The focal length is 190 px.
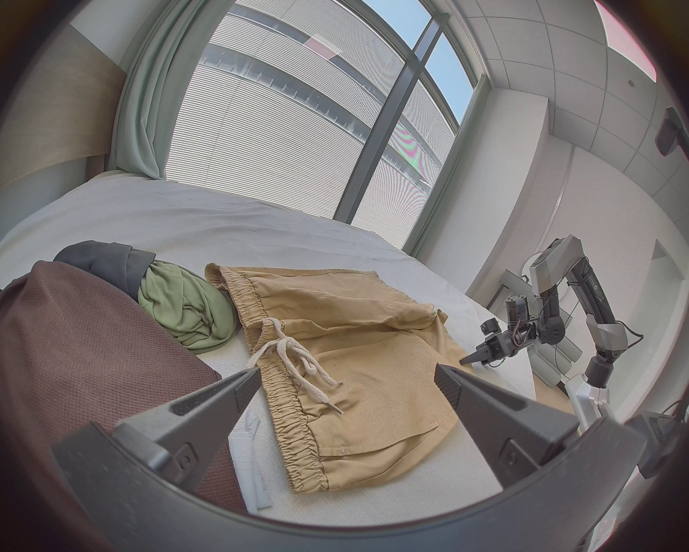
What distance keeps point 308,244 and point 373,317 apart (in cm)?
40.3

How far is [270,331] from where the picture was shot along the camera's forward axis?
18.5 centimetres

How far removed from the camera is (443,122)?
5.080 feet

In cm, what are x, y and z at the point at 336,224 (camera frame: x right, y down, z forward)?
(-5.5, -36.0, 125.7)

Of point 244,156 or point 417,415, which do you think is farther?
point 244,156

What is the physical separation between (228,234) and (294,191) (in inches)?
37.53

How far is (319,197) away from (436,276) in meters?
1.029

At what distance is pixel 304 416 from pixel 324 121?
1.483 meters

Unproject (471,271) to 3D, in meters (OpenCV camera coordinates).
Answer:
(1.390, -0.049, 1.788)

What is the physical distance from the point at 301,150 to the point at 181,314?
50.18 inches

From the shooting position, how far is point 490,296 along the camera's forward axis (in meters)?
2.088

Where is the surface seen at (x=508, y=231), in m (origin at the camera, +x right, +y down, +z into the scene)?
(1.951, -0.531, 1.725)

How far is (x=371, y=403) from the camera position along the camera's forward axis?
188 mm

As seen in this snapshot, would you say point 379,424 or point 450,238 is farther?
point 450,238

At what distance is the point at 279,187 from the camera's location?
3.725 ft

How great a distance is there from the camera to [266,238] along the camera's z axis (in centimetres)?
49.5

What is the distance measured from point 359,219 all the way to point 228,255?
1.416 metres

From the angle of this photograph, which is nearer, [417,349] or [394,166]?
[417,349]

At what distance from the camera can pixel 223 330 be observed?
17.8 cm

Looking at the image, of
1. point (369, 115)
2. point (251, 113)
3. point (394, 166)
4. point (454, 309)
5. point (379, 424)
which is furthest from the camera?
point (394, 166)

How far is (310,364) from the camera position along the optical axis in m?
0.187

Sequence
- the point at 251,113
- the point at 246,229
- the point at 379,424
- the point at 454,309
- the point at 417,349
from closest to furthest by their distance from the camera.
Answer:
the point at 379,424 < the point at 417,349 < the point at 246,229 < the point at 454,309 < the point at 251,113

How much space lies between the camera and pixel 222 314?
0.185m
